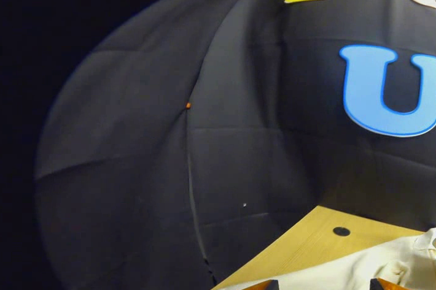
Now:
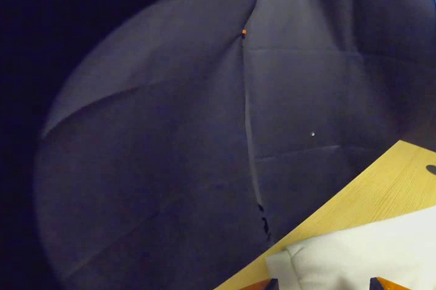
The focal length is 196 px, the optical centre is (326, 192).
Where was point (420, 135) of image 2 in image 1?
[332, 200]
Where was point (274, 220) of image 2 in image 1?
[218, 272]
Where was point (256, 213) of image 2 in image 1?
[203, 265]
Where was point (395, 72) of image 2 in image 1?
[308, 148]
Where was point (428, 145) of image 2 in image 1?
[340, 207]
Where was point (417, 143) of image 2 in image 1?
[332, 207]
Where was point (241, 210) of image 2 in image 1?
[190, 264]
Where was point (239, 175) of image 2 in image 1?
[187, 236]
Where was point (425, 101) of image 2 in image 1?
[333, 171]
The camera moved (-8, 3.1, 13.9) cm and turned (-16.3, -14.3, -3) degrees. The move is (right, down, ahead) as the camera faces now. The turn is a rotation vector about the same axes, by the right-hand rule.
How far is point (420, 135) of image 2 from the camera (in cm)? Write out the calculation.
In image 1: (332, 200)
Lens distortion: too large to triangulate
Estimated depth ≈ 49.5 cm
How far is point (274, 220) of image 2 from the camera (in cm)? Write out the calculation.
In image 1: (218, 272)
Lens distortion: too large to triangulate
Estimated depth ≈ 62.1 cm
